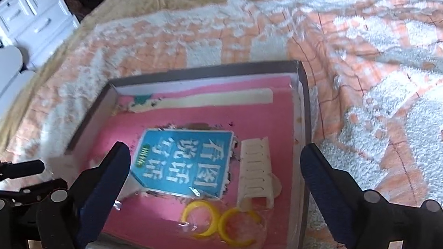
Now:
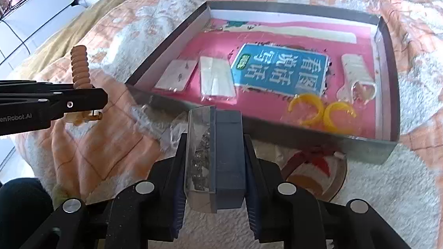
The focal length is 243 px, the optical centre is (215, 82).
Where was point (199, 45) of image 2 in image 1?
[108, 135]
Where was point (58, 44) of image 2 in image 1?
[2, 134]
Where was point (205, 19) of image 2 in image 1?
[112, 98]
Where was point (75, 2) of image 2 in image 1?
[24, 68]
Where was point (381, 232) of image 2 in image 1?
on the gripper
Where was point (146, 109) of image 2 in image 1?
hidden
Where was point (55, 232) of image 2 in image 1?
on the gripper
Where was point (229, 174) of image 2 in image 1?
out of view
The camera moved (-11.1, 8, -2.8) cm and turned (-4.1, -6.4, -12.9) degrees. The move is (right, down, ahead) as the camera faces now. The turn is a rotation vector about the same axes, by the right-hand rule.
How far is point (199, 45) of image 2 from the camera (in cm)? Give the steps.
Same point in image 1: (108, 135)
Lens distortion: too large to triangulate
Depth by eye ≈ 37.8 cm
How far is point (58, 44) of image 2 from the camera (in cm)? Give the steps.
Same point in image 1: (2, 134)
Lens distortion: too large to triangulate
Depth by eye ≈ 53.9 cm
